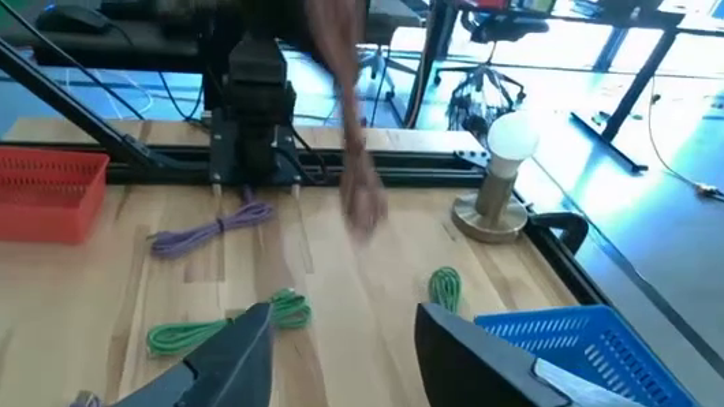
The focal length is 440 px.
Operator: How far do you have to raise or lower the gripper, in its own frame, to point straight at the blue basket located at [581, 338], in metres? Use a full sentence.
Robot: Viewed through the wrist-mounted camera, the blue basket located at [581, 338] is displaced vertically from the gripper's boresight by 0.188 meters down.
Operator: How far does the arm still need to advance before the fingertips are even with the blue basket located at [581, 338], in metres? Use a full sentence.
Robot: Along the gripper's pointing direction, the blue basket located at [581, 338] lies ahead of the fingertips by 0.284 meters.
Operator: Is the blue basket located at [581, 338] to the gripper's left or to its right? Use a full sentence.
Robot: To reach the blue basket located at [581, 338], the hand has to go right.
